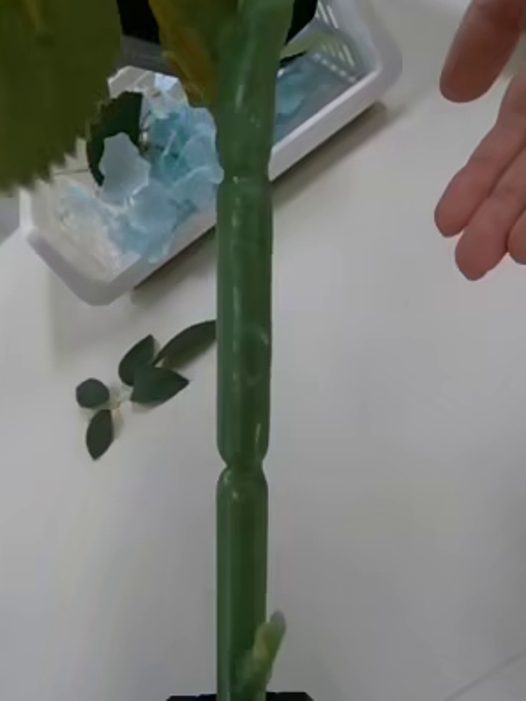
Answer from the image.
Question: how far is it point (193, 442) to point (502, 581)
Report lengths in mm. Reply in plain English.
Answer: roughly 246 millimetres

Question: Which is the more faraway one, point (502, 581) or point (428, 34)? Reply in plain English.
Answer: Probably point (428, 34).

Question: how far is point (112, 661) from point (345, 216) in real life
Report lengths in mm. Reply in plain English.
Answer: Roughly 379 millimetres in a straight line.

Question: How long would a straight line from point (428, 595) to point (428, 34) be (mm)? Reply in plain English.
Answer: roughly 563 millimetres

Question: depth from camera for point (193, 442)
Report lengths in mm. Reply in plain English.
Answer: The depth is 506 millimetres.

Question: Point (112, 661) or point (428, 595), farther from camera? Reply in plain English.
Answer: The more distant is point (112, 661).

